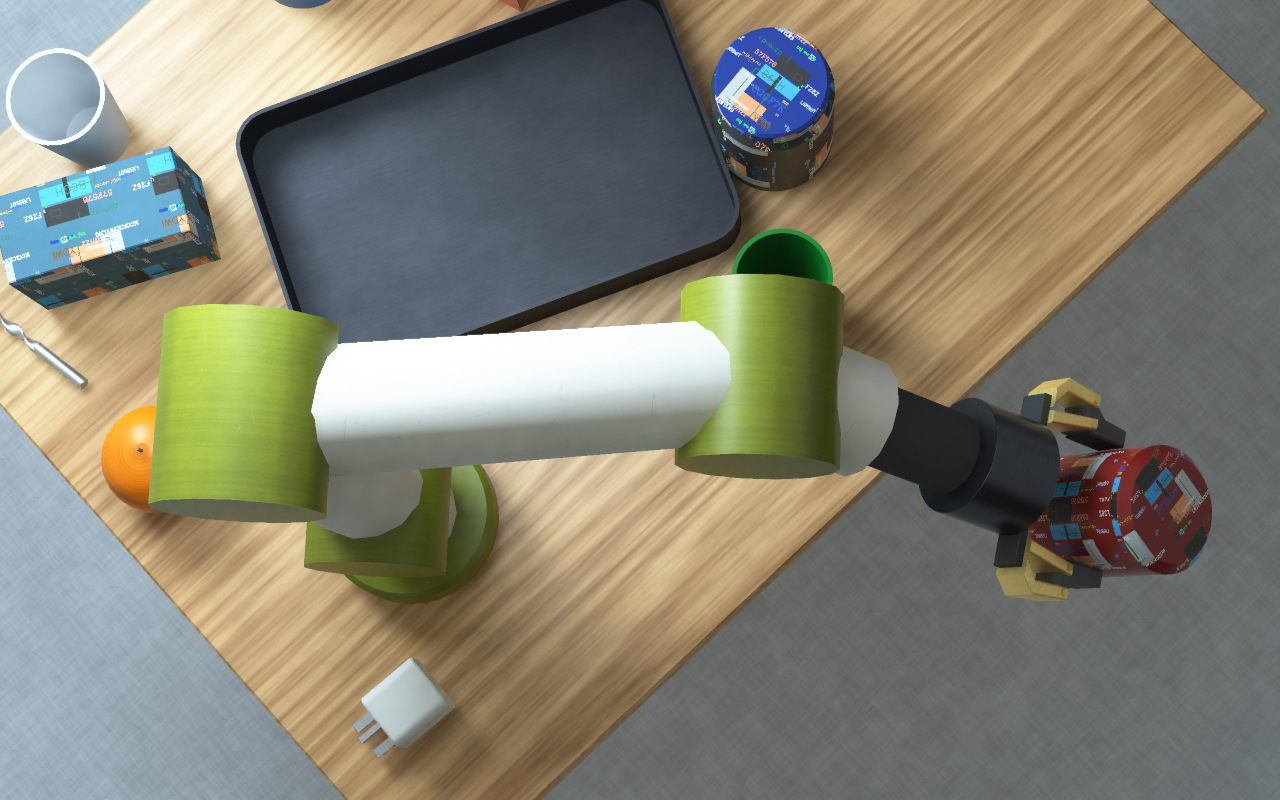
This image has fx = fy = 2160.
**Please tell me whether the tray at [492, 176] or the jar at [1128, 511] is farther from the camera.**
The tray.

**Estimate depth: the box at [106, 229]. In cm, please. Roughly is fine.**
146 centimeters.

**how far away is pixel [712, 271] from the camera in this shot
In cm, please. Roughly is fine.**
151 centimeters.

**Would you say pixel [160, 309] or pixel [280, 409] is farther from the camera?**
Pixel [160, 309].

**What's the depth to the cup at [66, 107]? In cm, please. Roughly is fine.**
154 centimeters.

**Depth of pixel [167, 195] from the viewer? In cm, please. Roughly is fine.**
146 centimeters.

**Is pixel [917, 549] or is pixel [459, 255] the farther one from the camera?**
Pixel [917, 549].

